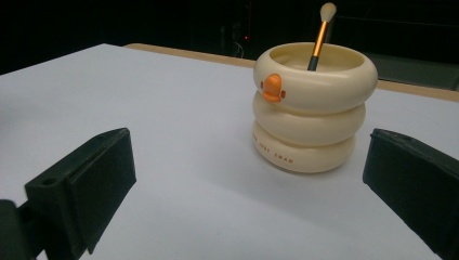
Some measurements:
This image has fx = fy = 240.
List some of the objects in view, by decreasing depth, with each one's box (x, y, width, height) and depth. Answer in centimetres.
makeup brush: [307, 2, 30, 70]; 22.4 cm
cream ceramic cup: [252, 42, 126, 131]; 18.7 cm

